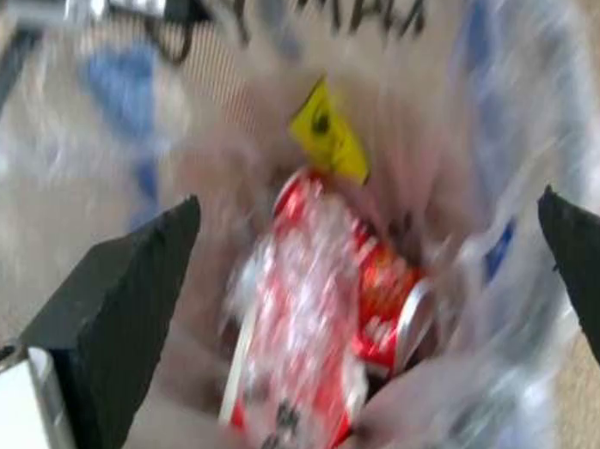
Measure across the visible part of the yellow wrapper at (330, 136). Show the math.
True size: about 3.3 cm
Edges: (305, 151), (349, 126)
Size in pixels = sqrt((349 - 305)^2 + (151 - 126)^2) = 51 px
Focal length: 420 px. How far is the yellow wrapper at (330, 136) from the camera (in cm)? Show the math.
Depth = focal length * true size / size in pixels = 420 * 3.3 / 51 = 27.2 cm
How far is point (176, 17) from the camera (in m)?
0.218
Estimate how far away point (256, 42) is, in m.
0.249
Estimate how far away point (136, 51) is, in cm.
21.6
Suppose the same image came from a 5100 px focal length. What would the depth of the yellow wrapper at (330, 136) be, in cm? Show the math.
Depth = focal length * true size / size in pixels = 5100 * 3.3 / 51 = 330.0 cm
